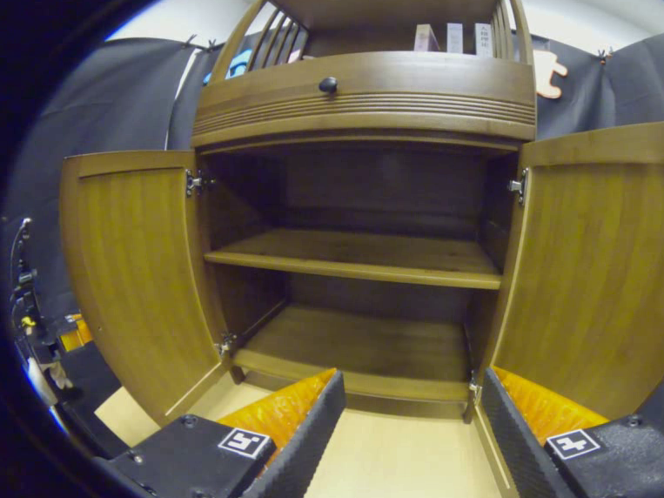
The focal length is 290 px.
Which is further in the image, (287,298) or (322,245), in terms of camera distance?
(287,298)

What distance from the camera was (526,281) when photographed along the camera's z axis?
10.36 inches

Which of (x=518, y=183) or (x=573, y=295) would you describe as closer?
(x=573, y=295)

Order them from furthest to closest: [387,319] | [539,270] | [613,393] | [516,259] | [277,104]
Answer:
[387,319] > [277,104] > [516,259] > [539,270] > [613,393]

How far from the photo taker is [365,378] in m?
0.492

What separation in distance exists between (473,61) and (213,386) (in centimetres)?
90.9

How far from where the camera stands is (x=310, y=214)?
29.09 inches

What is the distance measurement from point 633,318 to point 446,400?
0.411 metres

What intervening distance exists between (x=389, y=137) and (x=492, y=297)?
319mm

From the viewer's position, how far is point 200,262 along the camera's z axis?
19.46 inches

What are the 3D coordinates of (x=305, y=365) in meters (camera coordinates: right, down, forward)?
(-0.069, 0.274, 0.544)

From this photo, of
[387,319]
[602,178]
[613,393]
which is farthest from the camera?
[387,319]

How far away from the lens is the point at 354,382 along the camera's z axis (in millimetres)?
482

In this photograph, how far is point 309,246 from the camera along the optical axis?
1.728ft

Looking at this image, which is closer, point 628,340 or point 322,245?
point 628,340

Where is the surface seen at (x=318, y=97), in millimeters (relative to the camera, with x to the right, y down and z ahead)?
(-37, -242, 343)

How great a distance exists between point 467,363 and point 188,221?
2.099ft

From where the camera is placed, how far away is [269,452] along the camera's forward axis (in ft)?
0.221

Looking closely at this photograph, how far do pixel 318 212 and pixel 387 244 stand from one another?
0.864ft

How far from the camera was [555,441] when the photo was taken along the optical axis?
44 millimetres

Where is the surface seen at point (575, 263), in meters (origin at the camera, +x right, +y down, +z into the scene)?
(0.204, 0.011, 0.167)

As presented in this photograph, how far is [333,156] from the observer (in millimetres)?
680

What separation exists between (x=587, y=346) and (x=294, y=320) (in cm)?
68.9
